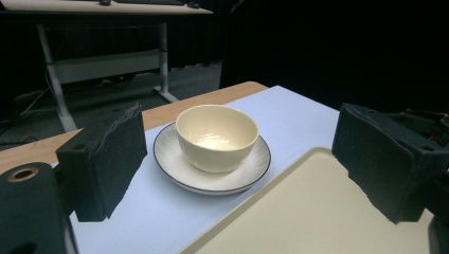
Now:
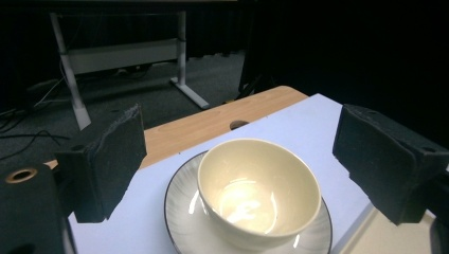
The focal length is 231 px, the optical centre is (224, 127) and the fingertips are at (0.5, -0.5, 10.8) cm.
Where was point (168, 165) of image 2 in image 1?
[154, 131]
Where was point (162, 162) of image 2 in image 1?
[149, 130]
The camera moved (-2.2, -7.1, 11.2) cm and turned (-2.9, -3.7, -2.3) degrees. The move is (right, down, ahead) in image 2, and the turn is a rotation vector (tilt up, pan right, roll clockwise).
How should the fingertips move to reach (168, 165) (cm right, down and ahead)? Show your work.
Same point in image 1: (154, 131)
Lens distortion: small
Without the rotation = (154, 131) rotated by (2.9, 3.7, 2.3) degrees = (170, 117)
Shift in y = 117 - 165 = -48 px
Pixels from centre = 117 - 127 = -10 px
Depth = (focal length * move down - pixels from centre * move ahead) / shift = (231 * (-7.1) - (-10) * 11.2) / (-48) = (-1640.1 - (-112)) / (-48) = -1528.1 / (-48) = 31.8 cm
Right of the camera = (x - centre x) * depth / focal length = (168 - 224) * 31.8 / 231 = -7.7 cm
Down from the camera = (y - centre y) * depth / focal length = (165 - 127) * 31.8 / 231 = 5.2 cm
Offset = (right, down, depth) - fingertips = (-7.7, 5.2, 31.8) - (0.5, -0.5, 10.8) = (-8.2, 5.7, 21.0) cm
If I closed now, would that point be between the fingertips? no
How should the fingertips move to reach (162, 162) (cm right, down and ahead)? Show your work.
Same point in image 1: (149, 130)
Lens distortion: small
Without the rotation = (149, 130) rotated by (2.9, 3.7, 2.3) degrees = (165, 116)
Shift in y = 116 - 162 = -46 px
Pixels from centre = 116 - 127 = -11 px
Depth = (focal length * move down - pixels from centre * move ahead) / shift = (231 * (-7.1) - (-11) * 11.2) / (-46) = (-1640.1 - (-123.2)) / (-46) = -1516.9 / (-46) = 33.0 cm
Right of the camera = (x - centre x) * depth / focal length = (162 - 224) * 33.0 / 231 = -8.9 cm
Down from the camera = (y - centre y) * depth / focal length = (162 - 127) * 33.0 / 231 = 5.0 cm
Offset = (right, down, depth) - fingertips = (-8.9, 5.0, 33.0) - (0.5, -0.5, 10.8) = (-9.4, 5.5, 22.2) cm
If I closed now, would that point be between the fingertips? no
